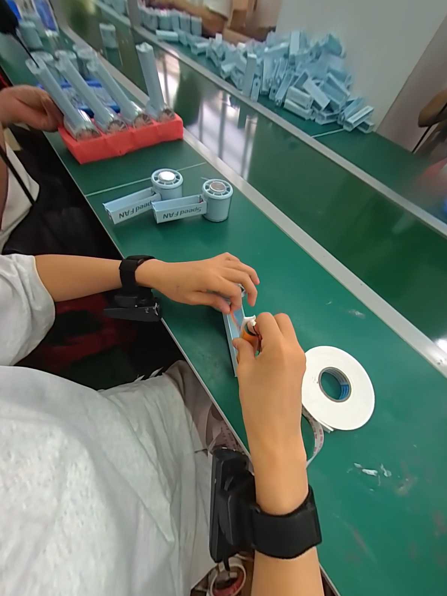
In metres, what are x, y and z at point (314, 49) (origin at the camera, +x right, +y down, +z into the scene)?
(0.320, -0.873, 0.771)

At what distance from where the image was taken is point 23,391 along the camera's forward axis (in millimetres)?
246

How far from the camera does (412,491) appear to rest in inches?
9.78

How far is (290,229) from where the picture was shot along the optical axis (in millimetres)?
472

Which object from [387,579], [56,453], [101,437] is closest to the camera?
[56,453]

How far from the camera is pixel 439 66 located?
66.2cm

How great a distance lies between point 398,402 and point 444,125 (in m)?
0.871

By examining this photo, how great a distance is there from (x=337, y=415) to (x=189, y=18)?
1.804 metres

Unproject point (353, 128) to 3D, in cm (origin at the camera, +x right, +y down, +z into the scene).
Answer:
(45.7, -59.8, 77.3)

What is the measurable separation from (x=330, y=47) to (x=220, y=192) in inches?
31.96

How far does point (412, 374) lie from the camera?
0.331 meters

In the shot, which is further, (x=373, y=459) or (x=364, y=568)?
(x=373, y=459)

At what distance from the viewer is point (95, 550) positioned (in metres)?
0.161

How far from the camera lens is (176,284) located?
266 mm

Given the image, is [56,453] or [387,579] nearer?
[56,453]

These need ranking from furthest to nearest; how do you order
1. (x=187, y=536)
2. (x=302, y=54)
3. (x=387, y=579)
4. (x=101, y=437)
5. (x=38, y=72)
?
(x=302, y=54) > (x=38, y=72) > (x=187, y=536) > (x=101, y=437) > (x=387, y=579)

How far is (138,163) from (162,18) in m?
1.199

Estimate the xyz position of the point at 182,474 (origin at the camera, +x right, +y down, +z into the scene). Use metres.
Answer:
(-0.067, 0.286, 0.356)

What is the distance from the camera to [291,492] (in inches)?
6.35

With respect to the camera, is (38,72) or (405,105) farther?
(405,105)

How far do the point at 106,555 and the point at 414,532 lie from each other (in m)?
0.300

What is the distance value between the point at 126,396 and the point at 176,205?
355mm

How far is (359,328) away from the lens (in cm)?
35.8
